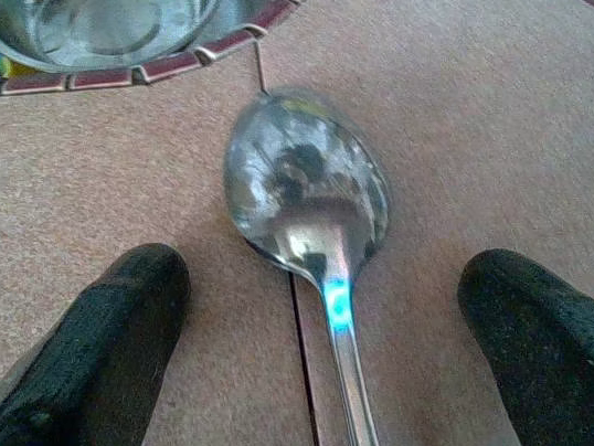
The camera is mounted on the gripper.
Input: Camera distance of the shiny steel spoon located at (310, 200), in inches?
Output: About 4 in.
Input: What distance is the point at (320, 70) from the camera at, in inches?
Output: About 5 in.
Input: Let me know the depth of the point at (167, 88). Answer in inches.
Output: About 5 in.
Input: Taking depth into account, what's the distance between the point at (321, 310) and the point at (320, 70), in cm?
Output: About 8 cm.
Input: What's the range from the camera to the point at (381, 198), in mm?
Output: About 108 mm.
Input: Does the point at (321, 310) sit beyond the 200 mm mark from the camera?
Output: No.
